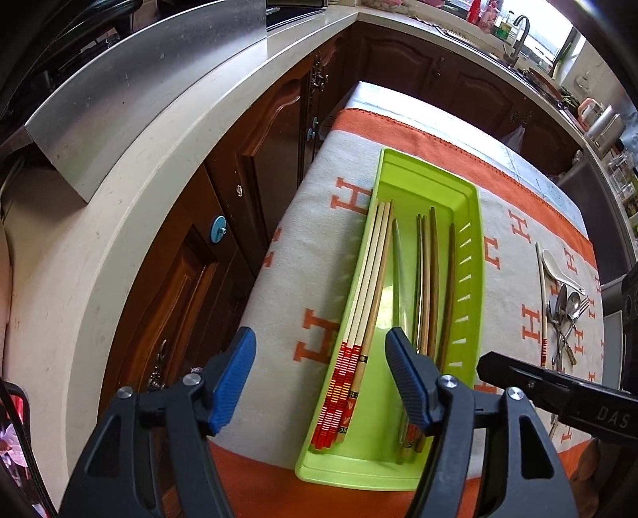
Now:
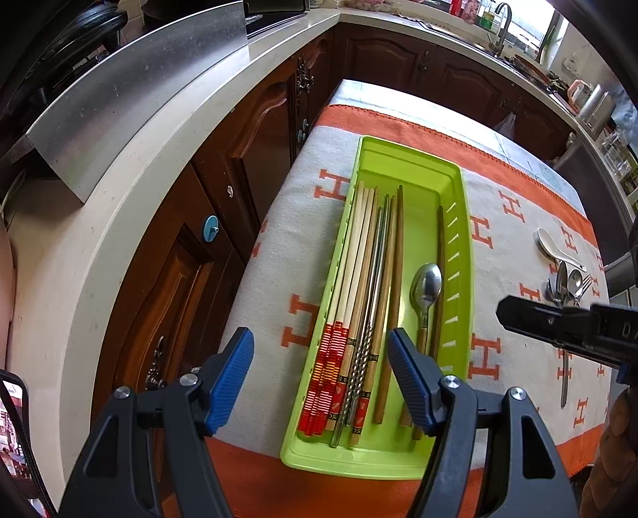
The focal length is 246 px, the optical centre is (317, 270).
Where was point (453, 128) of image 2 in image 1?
[467, 141]
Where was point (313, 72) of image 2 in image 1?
[327, 70]
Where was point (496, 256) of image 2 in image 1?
[502, 276]
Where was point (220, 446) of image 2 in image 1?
[228, 455]
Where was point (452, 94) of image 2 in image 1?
[463, 102]
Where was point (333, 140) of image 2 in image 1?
[350, 147]
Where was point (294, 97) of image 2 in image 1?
[307, 95]
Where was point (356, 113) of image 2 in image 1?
[373, 119]
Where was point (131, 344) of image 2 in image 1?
[134, 349]
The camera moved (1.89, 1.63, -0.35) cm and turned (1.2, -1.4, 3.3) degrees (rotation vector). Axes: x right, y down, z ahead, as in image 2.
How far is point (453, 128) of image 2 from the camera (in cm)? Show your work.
Match in image 1: (467, 141)
Lens distortion: too large to triangulate
Depth by eye ≈ 33.7 cm
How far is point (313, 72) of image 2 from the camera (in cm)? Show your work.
Match in image 1: (327, 70)
Lens distortion: too large to triangulate
Depth by eye ≈ 52.2 cm
